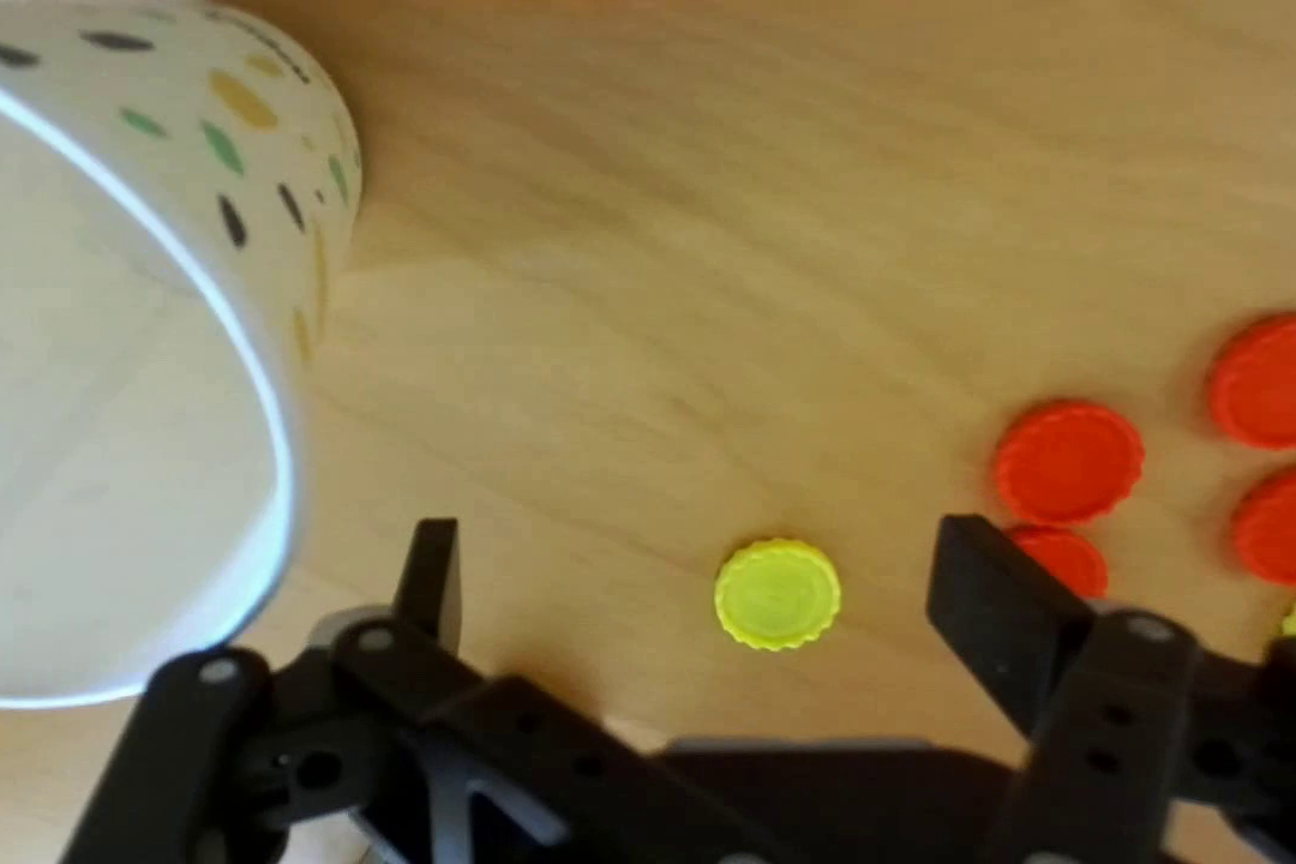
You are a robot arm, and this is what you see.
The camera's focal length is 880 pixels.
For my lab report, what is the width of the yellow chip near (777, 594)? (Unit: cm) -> 3
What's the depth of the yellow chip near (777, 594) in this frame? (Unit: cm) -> 23
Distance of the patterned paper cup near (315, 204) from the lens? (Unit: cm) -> 14
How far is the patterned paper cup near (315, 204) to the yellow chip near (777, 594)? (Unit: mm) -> 151
